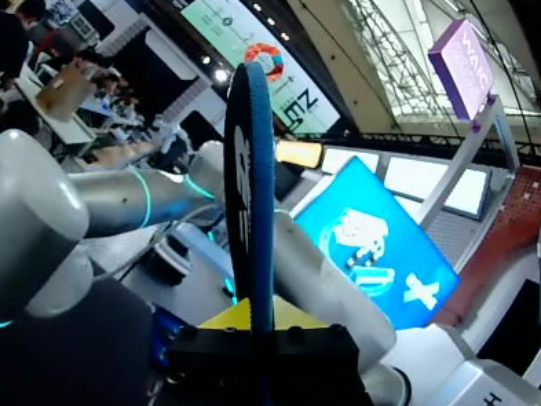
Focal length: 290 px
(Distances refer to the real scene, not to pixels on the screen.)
Let me check the distance from the point at 160,70 to the point at 187,299.
17.4 feet
Depth of the point at 362,169 from the viewer?
4.6 feet
What's the 3D distance the point at 197,295 to the point at 61,340?
10.3 feet
is the point at 197,295 closer than 5 feet to the camera
Reply YES or NO.
NO
